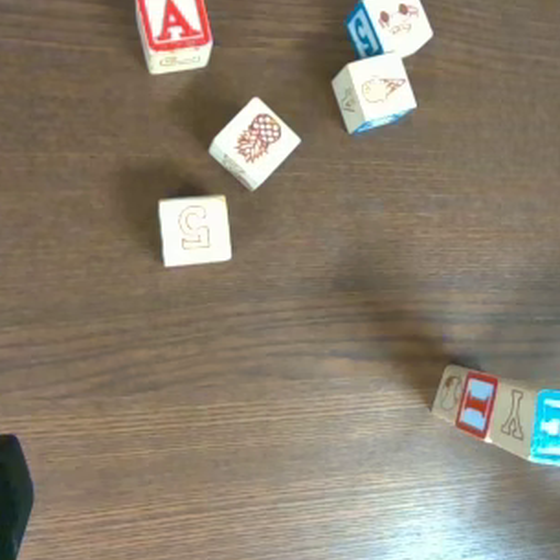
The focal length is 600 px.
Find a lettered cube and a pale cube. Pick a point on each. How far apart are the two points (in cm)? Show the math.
Lettered cube: at (257, 142), depth ≈ 28.5 cm
Pale cube: at (371, 85), depth ≈ 30.4 cm
Gap across the image ≈ 6.5 cm
Depth gap = 30.4 − 28.5 = 1.9 cm
Distance = √(gap across the image² + depth gap²) = √(6.5² + 1.9²) = 6.8 cm
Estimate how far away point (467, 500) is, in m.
0.337
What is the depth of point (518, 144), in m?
0.361
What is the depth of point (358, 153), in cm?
33.3
